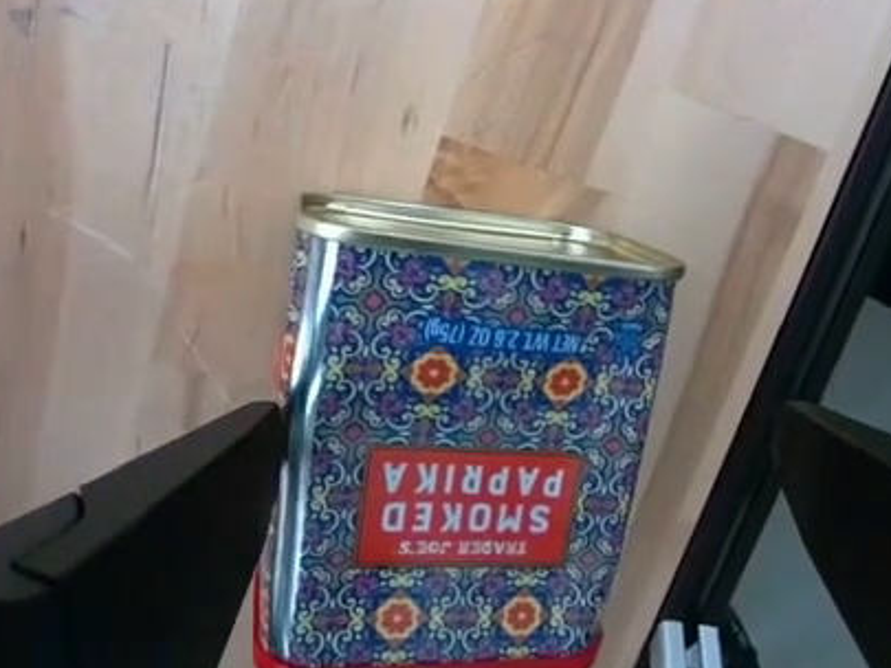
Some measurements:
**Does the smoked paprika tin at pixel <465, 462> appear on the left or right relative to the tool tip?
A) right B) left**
B

